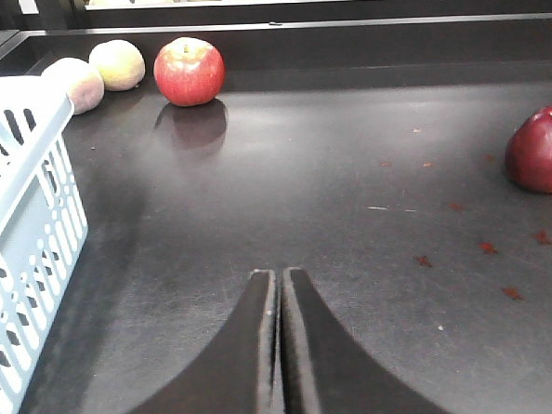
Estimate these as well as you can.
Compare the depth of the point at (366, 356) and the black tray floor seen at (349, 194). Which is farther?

the black tray floor seen at (349, 194)

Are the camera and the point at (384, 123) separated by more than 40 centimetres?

yes

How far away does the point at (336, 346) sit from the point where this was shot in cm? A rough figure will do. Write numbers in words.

eight centimetres

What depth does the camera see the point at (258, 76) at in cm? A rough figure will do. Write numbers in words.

seventy-seven centimetres

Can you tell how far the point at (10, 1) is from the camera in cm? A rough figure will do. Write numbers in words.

eighty-one centimetres

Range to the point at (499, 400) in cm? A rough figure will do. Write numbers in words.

thirty-three centimetres

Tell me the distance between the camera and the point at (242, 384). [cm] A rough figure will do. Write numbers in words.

seven centimetres

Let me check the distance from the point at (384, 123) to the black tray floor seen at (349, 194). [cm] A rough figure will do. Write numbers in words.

seventeen centimetres

